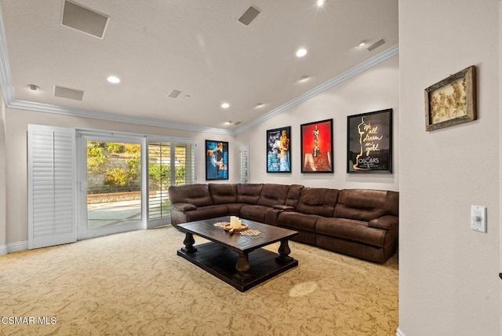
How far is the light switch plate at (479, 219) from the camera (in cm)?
107.9
